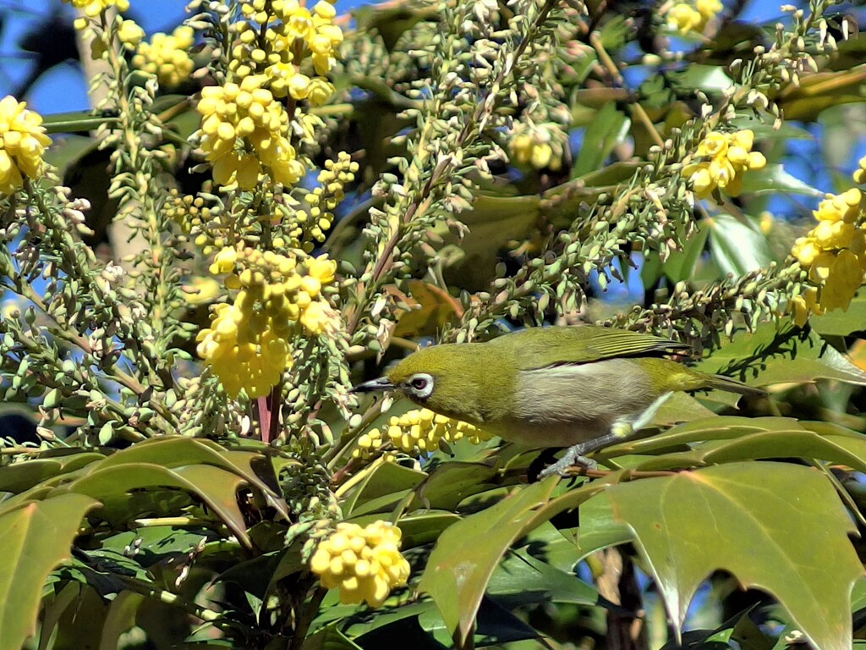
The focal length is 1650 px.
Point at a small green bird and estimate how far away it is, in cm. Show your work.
Location: (550, 385)
Edge pixels: (356, 388), (758, 388)
Span in the image = 758 - 356 = 402 px
Real span ≈ 12.1 cm
Distance from the camera = focal length * real span / span in the image = 1650 * 12.1 / 402 = 49.7 cm
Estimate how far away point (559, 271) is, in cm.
41.8
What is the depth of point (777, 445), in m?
0.371
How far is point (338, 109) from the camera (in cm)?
55.9
